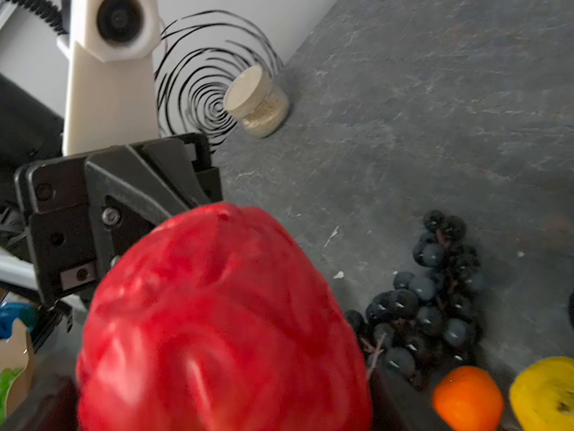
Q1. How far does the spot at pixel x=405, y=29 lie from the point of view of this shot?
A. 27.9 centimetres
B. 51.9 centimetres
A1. B.

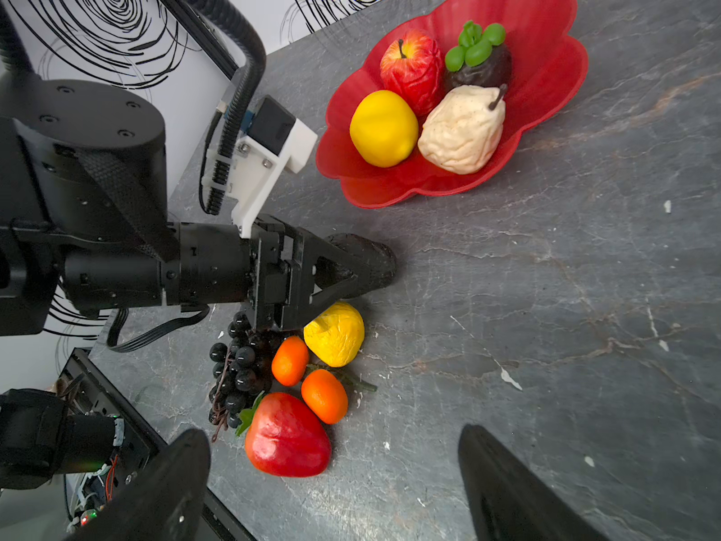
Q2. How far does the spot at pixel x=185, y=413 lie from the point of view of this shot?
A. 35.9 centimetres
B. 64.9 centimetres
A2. A.

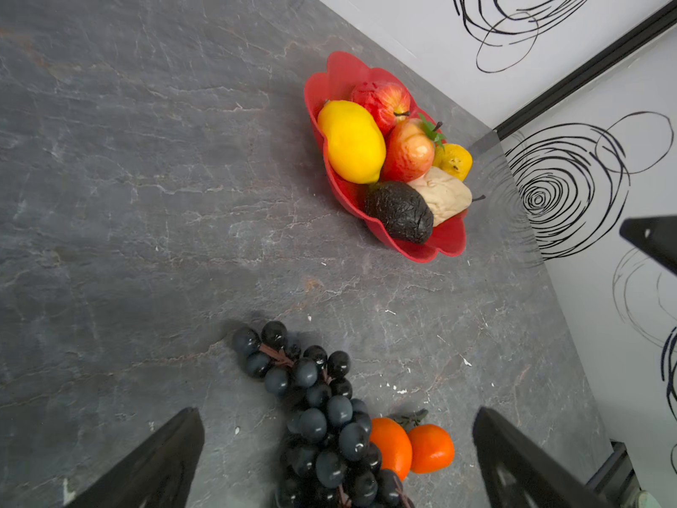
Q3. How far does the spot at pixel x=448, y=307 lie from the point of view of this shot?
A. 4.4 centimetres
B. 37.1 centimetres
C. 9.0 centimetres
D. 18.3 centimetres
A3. B.

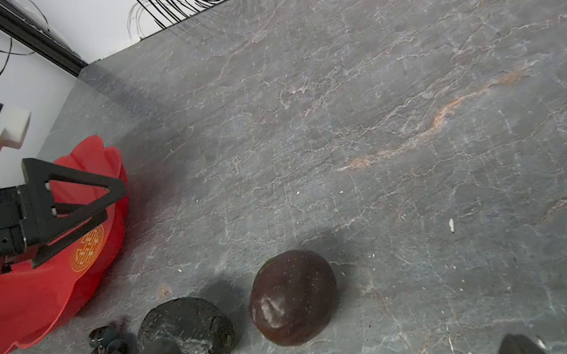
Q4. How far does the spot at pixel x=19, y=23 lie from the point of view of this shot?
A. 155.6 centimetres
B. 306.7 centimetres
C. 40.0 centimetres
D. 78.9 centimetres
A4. D.

